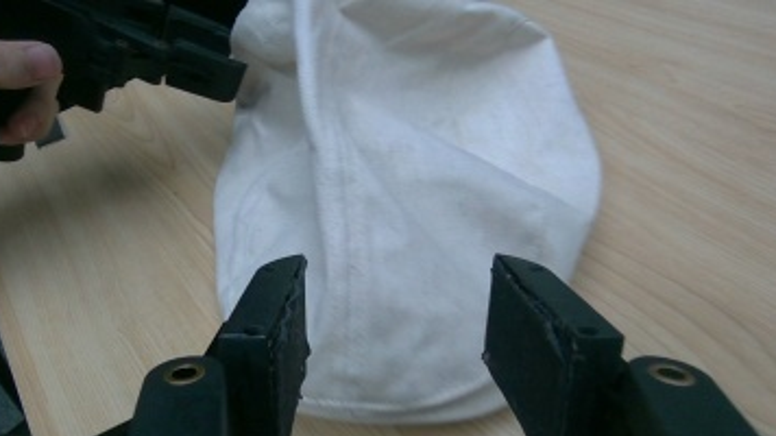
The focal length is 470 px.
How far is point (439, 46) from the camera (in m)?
0.260
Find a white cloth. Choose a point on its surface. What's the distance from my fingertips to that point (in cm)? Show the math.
Where the fingertips would meet: at (396, 297), depth ≈ 11.2 cm
White cloth: at (413, 166), depth ≈ 21.5 cm
Forward = object depth − fingertip depth = 21.5 − 11.2 = 10.3 cm
Right of the fingertips ≈ 1.6 cm
Down from the fingertips ≈ -5.2 cm
Total distance = √(forward² + right² + down²) = √(10.3² + 1.6² + (-5.2)²) = 11.6 cm
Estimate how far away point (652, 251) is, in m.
0.224
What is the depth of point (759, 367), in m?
0.184
